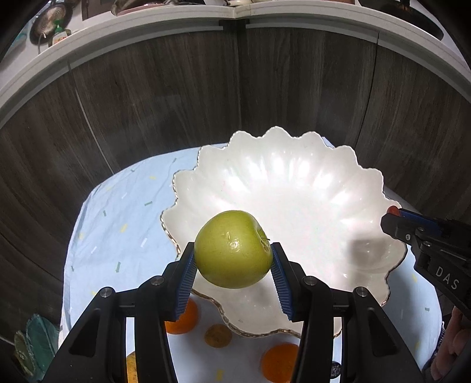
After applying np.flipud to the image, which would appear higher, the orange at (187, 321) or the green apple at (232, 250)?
the orange

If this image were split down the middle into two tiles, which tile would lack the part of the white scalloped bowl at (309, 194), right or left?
left

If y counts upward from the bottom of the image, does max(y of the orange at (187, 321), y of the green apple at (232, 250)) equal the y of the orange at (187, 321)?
no

